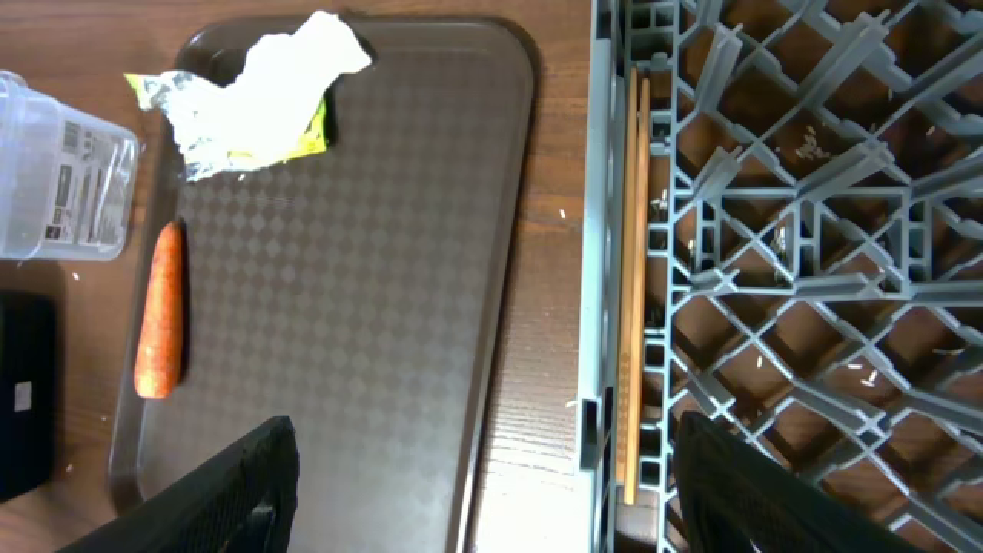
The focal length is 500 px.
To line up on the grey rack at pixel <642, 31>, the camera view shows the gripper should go up.
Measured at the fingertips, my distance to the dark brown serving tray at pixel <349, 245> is 11.4 inches.
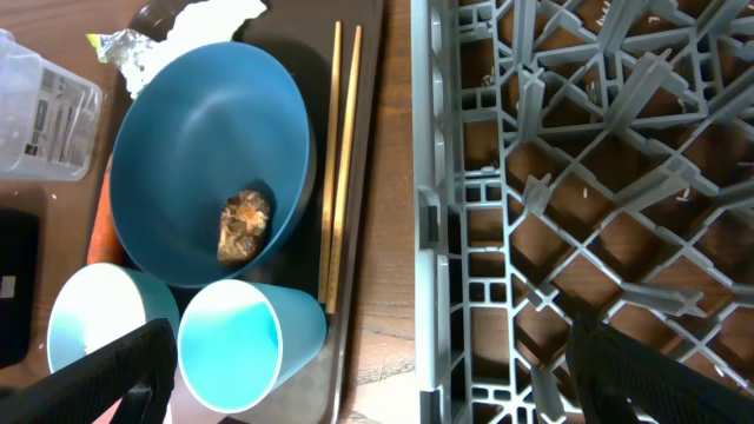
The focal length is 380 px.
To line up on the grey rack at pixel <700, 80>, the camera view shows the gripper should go up.
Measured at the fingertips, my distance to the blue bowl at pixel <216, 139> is 12.8 inches.
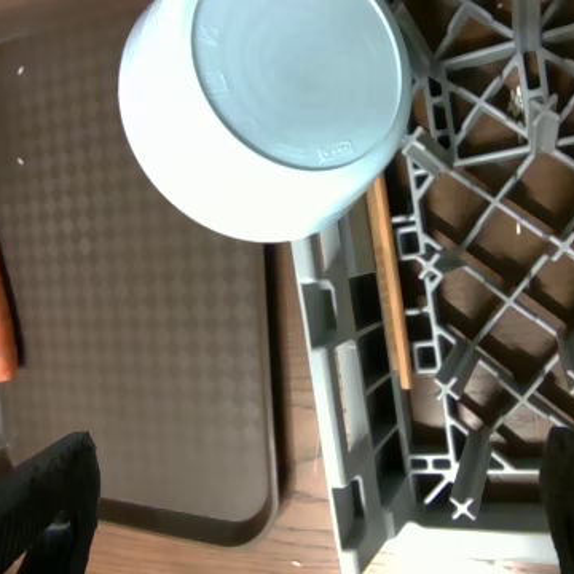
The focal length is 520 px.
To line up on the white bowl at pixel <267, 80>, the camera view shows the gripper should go up.
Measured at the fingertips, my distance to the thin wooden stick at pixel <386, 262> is 8.2 inches.
